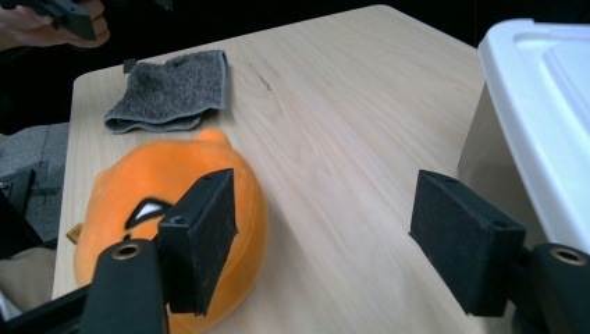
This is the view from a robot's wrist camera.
What does the grey cloth located at <174, 88> measure across?
13.4 centimetres.
Which of the grey cloth located at <174, 88> and the white lid is at the greater distance from the camera?
The grey cloth.
